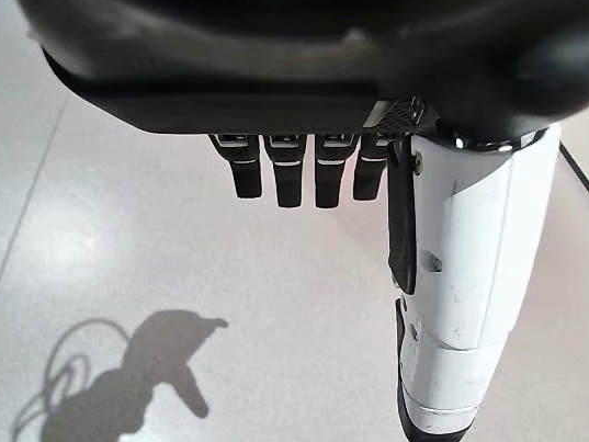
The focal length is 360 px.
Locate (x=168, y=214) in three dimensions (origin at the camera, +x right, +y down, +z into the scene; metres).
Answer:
(-0.209, -0.010, 0.606)

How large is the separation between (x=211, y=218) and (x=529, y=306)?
2.506 feet

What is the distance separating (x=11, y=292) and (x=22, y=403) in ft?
0.46

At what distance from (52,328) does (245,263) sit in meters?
0.28

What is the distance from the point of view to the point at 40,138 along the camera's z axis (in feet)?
1.92

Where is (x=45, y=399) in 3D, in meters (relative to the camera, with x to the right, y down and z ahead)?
(-0.302, 0.218, 0.445)

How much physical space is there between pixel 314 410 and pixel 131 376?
0.890 ft

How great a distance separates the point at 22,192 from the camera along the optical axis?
0.54m

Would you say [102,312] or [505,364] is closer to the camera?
[102,312]

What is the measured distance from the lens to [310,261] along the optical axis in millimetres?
667

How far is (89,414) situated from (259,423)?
220mm

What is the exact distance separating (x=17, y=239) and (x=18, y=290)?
0.238 ft

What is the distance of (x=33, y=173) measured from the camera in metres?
0.56

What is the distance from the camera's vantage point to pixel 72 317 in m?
0.49

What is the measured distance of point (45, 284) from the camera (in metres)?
0.50

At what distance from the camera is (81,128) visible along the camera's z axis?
24.30 inches

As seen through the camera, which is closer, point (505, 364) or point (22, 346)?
point (22, 346)

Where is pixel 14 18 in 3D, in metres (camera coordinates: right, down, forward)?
(-0.494, -0.359, 0.660)

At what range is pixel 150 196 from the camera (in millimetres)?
608

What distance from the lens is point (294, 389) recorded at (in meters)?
0.55
